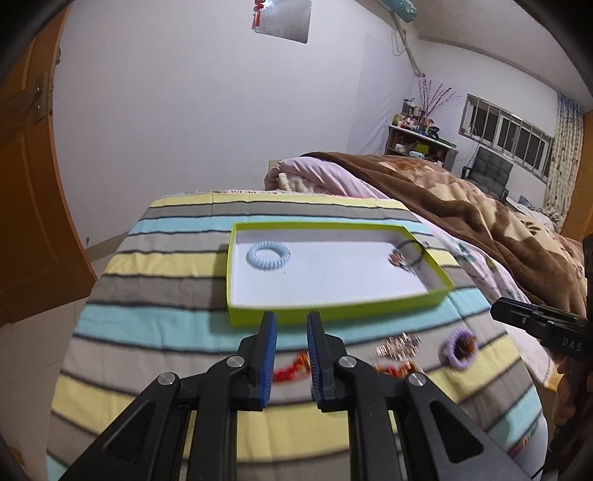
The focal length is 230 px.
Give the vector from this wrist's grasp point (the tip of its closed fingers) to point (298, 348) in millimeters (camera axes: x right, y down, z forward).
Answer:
(4, 52, 76)

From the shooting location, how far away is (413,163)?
3.598 feet

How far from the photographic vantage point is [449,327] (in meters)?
0.237

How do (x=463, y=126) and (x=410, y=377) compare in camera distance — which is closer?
(x=410, y=377)

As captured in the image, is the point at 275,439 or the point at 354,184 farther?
the point at 354,184

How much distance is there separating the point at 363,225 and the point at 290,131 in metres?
1.342

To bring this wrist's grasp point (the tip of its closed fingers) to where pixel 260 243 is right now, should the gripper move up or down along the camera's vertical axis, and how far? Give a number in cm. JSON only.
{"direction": "up", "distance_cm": 5.6}

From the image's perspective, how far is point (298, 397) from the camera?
168 millimetres

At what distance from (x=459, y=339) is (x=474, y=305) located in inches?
4.29

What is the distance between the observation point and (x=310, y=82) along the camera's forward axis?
1.219 meters

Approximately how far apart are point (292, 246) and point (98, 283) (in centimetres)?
28.8

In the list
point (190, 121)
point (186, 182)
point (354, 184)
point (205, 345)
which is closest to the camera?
point (205, 345)

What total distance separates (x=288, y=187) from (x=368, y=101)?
1664 millimetres

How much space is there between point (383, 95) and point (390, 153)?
697 mm

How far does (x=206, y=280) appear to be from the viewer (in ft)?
0.856

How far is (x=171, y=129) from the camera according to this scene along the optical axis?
925mm

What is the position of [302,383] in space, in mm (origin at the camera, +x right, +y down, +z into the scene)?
(8, 110, 179)

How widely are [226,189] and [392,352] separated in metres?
1.382

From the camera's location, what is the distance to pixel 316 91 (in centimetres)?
129.6

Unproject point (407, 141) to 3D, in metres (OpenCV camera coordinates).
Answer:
(1.297, -1.337, 2.122)

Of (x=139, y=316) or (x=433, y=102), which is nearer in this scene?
(x=139, y=316)

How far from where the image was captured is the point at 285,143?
1.434 meters

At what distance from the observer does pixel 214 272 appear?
0.901 feet

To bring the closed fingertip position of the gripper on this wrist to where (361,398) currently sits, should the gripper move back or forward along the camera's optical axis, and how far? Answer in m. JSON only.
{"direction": "back", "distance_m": 0.073}

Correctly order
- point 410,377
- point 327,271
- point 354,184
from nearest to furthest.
point 410,377
point 327,271
point 354,184

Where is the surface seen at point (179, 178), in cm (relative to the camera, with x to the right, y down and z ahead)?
(-65.0, -45.9, 112.4)

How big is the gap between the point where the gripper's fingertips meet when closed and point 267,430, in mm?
103
